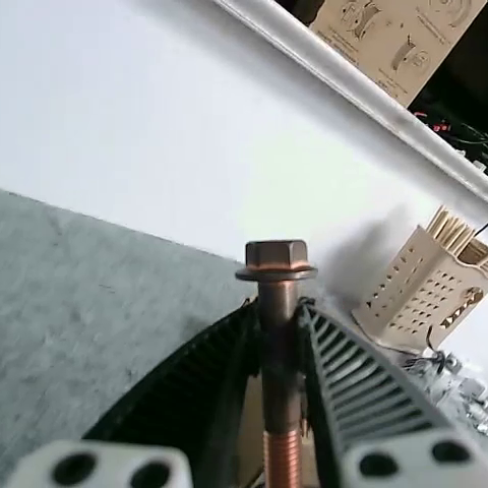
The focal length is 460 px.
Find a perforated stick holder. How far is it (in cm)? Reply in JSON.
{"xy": [428, 289], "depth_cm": 61.7}
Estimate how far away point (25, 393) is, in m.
0.253
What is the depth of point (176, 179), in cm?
48.4
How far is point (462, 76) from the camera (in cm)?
78.2
